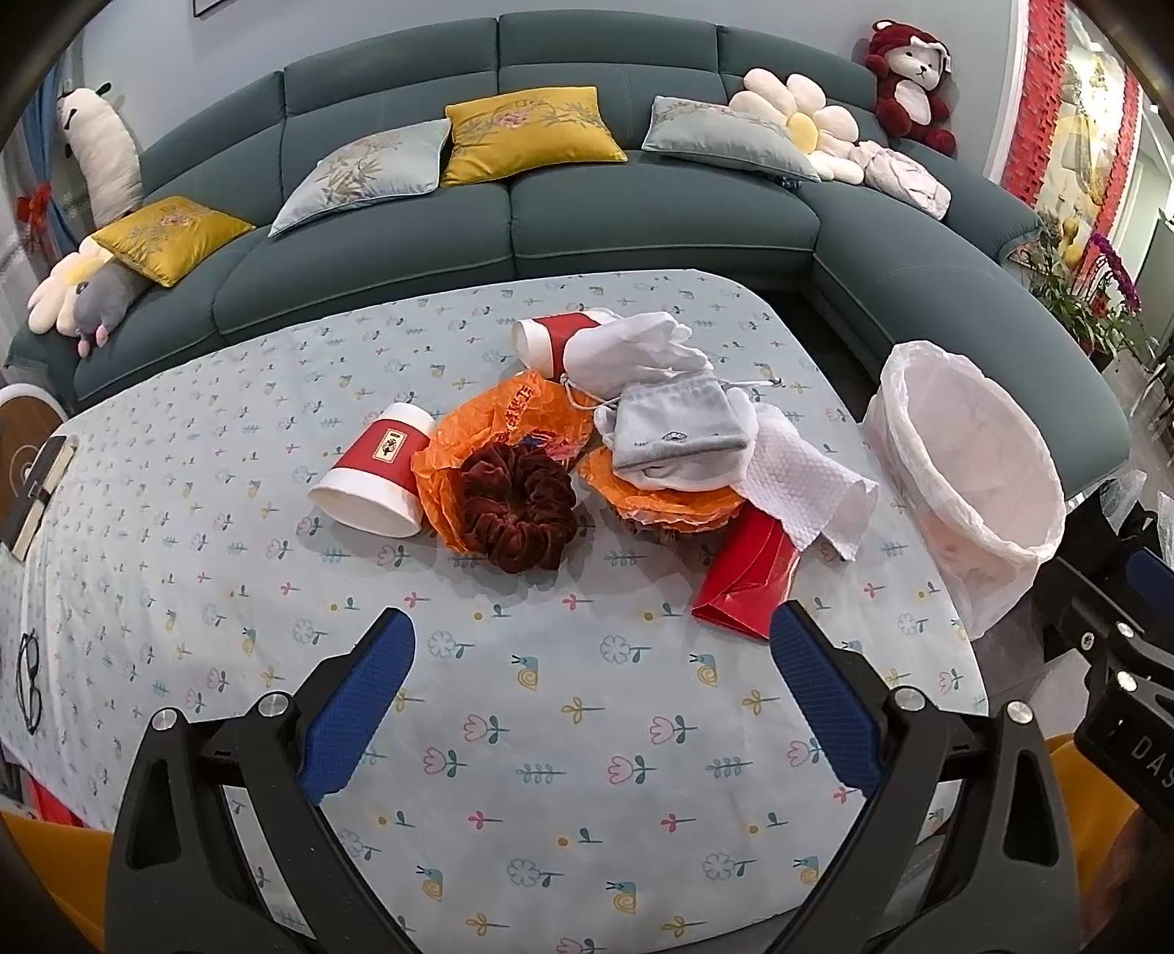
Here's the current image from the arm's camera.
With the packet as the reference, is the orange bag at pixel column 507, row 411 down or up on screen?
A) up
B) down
A

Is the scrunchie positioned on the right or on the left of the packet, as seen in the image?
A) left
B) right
A

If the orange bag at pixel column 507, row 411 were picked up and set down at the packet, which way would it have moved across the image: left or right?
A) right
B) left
A

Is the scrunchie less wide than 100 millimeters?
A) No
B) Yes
B

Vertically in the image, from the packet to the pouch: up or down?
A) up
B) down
A

